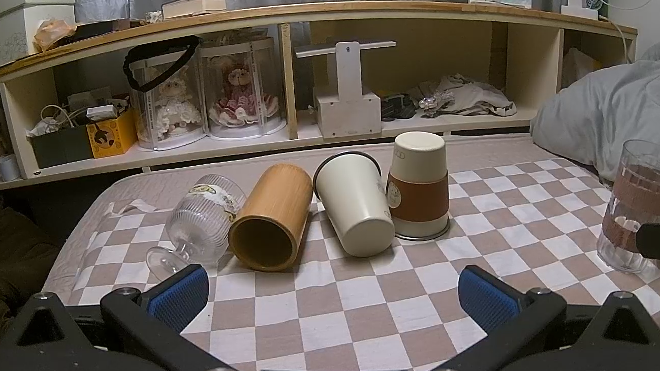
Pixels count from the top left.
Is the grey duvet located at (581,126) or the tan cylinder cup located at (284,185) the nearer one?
tan cylinder cup
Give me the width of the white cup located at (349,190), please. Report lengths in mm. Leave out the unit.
65
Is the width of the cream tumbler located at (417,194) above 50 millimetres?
yep
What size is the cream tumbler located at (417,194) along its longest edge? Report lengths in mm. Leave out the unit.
122
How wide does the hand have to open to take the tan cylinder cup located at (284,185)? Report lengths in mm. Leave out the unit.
67
